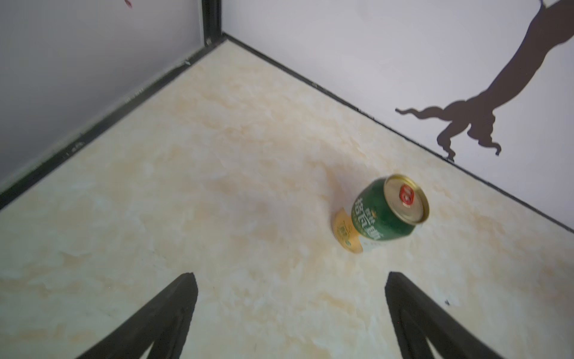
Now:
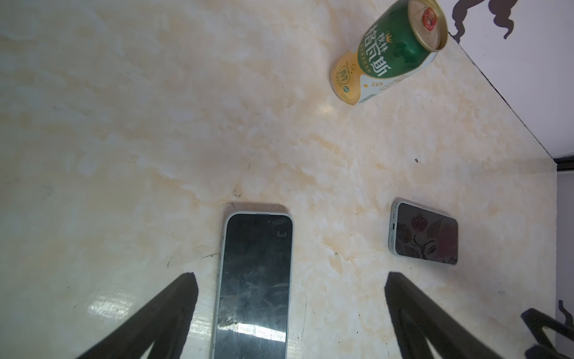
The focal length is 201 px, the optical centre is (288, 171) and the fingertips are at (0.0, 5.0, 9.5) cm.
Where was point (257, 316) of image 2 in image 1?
out of view
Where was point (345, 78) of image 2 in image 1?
[345, 234]
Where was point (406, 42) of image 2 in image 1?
[390, 219]
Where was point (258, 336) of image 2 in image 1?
out of view
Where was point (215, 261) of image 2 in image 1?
out of view
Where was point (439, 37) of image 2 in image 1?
[421, 206]
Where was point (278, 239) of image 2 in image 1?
out of view
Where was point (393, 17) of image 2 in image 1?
[375, 194]
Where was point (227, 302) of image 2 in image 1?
out of view
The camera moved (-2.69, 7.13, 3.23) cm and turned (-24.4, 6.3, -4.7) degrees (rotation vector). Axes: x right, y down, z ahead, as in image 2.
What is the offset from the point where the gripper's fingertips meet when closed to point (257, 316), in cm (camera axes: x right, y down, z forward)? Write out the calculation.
Match in image 1: out of view, so can't triangulate
Estimated depth ≈ 20.0 cm
Right of the camera ≈ -3.2 cm
Down from the camera ≈ 13.5 cm
From the fingertips = (right, down, depth) - fingertips = (-3.2, 13.5, 20.0) - (0.0, 5.0, 9.5) = (-3.2, 8.5, 10.5) cm
Is that point where the fingertips would close? no
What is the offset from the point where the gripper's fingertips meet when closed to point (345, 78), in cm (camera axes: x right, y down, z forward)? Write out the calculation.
Match in image 1: (345, 234)
Lens distortion: small, but non-square pixels can throw off triangulation
Estimated depth ≈ 24.4 cm
Right of the camera ≈ 6.9 cm
Down from the camera ≈ -10.6 cm
From the fingertips = (right, down, depth) - fingertips = (6.9, -10.6, 24.4) - (0.0, 5.0, 9.5) = (6.9, -15.6, 14.9) cm
Is that point where the fingertips would close? no
